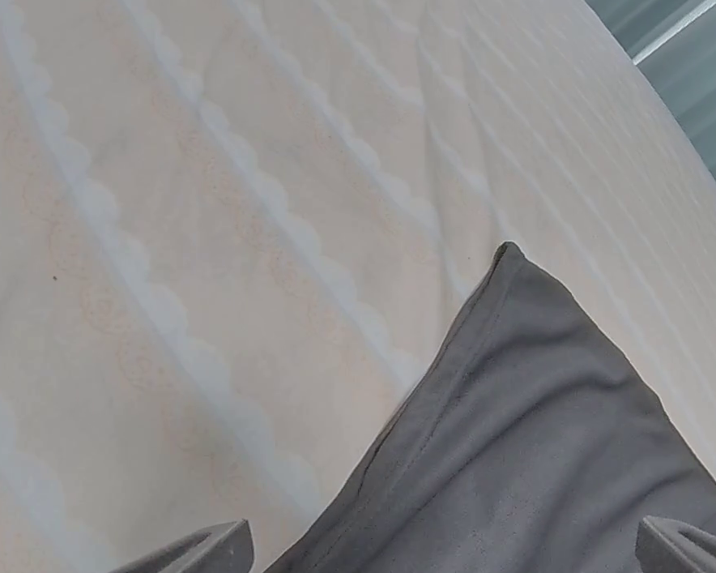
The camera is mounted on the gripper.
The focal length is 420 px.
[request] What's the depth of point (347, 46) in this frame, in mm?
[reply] 307 millimetres
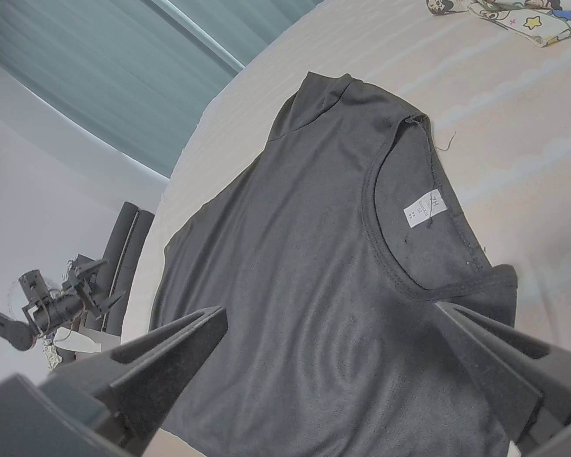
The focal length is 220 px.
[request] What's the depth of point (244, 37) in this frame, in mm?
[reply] 1153 millimetres
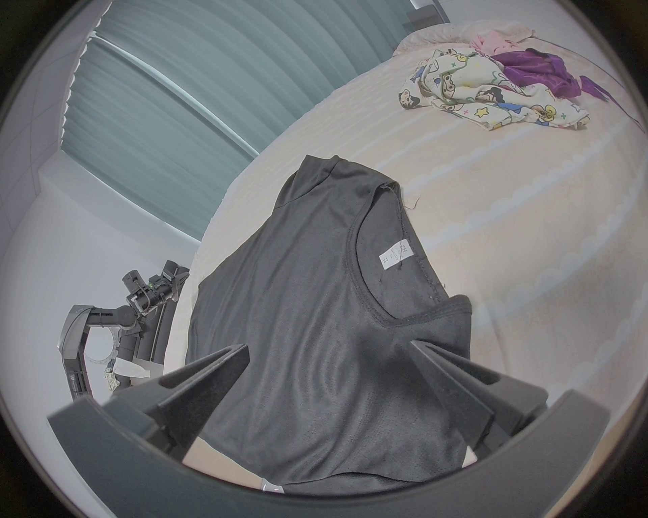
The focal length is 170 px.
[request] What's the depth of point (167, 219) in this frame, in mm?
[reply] 1810 millimetres
